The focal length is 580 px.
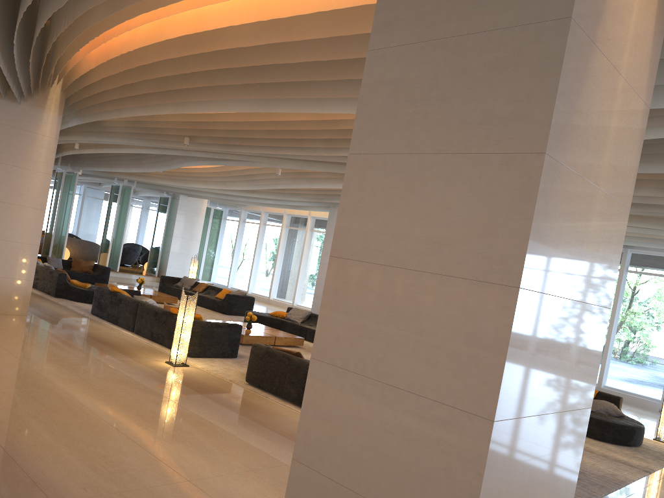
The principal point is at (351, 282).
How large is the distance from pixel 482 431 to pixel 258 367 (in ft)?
17.8

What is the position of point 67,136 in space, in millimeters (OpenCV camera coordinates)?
(-6254, -3207, 12656)

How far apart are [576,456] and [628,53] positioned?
2342mm

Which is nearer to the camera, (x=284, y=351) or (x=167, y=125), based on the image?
(x=284, y=351)

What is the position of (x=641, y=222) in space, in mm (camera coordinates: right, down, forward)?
(5086, -1044, 10095)

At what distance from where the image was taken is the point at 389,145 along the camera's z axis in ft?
10.7

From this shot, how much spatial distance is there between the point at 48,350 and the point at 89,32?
13.6ft

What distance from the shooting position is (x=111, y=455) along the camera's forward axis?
4621mm

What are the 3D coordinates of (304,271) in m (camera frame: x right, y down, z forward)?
(-1.74, -0.40, 21.03)

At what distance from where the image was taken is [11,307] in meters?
9.85

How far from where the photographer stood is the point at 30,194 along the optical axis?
9.81 meters

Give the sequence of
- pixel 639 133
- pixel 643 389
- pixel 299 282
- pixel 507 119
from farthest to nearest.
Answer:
pixel 299 282, pixel 643 389, pixel 639 133, pixel 507 119

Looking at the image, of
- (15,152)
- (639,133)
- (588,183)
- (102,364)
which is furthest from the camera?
(15,152)

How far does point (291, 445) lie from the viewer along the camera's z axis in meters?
5.72

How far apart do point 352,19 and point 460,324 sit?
3369mm

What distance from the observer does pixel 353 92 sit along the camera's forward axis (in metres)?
5.96

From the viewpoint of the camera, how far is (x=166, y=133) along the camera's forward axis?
10581 millimetres

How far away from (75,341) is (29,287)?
211 cm

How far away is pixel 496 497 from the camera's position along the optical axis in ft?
9.11

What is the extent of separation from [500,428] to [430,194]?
1.23m

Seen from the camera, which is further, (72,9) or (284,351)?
(284,351)

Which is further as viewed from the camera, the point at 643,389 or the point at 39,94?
the point at 643,389

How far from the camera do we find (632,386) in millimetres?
13230
